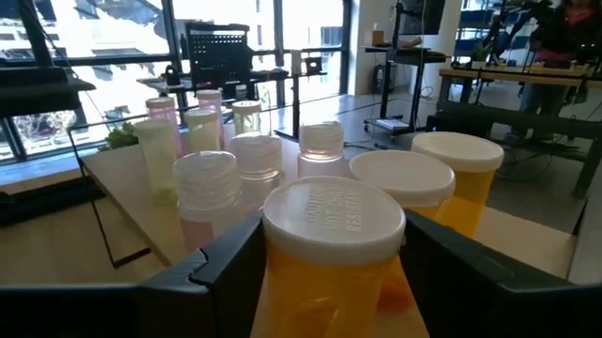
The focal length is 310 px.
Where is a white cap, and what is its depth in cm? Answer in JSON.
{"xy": [333, 219], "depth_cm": 8.9}
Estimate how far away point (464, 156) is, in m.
0.148
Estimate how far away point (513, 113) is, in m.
2.451
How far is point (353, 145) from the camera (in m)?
3.227
